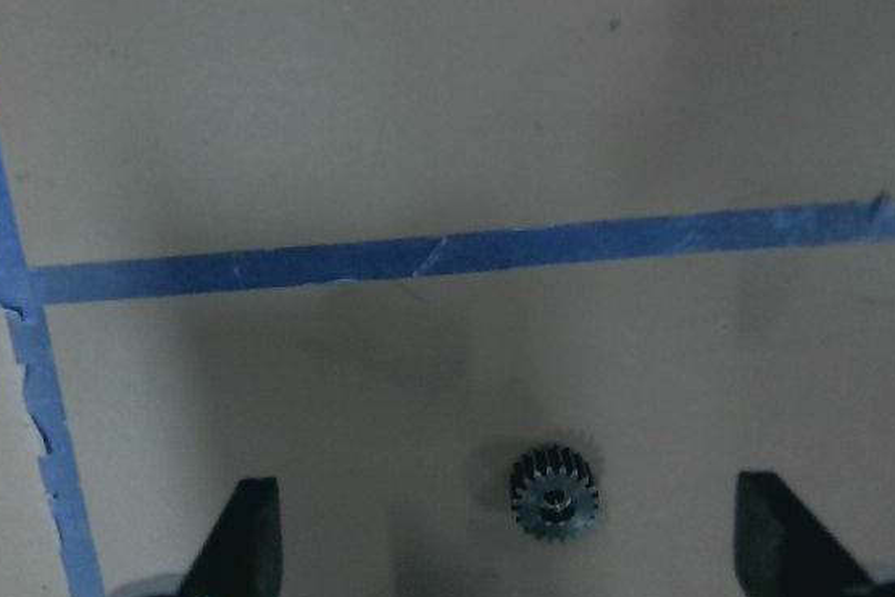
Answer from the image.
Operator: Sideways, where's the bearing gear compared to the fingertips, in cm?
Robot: 1.4 cm right
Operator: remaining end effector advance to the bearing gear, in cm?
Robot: approx. 2.5 cm
